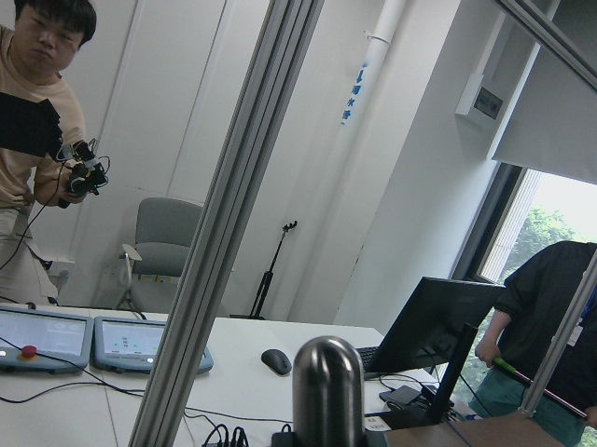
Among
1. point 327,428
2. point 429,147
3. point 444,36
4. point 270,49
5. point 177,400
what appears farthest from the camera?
point 429,147

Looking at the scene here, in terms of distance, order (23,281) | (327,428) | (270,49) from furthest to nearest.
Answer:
(23,281) → (270,49) → (327,428)

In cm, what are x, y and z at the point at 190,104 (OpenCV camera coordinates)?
(-61.7, -69.2, 247.1)

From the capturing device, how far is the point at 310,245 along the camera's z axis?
289.2 centimetres

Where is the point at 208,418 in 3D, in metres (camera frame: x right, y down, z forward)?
(-0.208, 0.444, 0.998)

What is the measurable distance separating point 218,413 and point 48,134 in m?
0.781

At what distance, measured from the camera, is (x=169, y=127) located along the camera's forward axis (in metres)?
2.451

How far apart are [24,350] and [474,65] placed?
2.582 metres

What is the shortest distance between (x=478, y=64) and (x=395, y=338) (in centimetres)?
201.9

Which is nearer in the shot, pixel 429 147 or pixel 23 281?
pixel 23 281

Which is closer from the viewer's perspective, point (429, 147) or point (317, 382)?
point (317, 382)

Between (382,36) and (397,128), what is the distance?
1.852ft

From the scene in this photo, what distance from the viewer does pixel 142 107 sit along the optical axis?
92.31 inches

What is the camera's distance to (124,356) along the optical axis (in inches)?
42.17

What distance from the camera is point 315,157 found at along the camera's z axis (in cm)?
295.3

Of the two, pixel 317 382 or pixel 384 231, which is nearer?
pixel 317 382

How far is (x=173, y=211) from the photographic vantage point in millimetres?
2430

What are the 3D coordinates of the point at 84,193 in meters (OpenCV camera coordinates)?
(-0.589, -0.090, 1.189)

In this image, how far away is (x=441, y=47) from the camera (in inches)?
93.01

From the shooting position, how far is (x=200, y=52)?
2.401 meters

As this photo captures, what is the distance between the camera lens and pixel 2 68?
126.9 centimetres

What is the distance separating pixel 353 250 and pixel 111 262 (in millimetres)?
1425

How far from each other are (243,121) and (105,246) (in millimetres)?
2186
